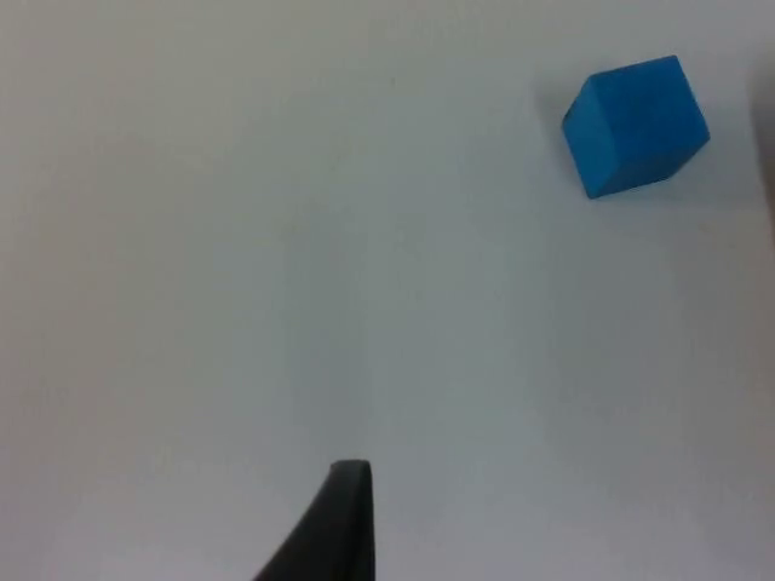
sensor-to-blue cube distance:
14.7 in
estimated width of the blue cube:
2.8 in
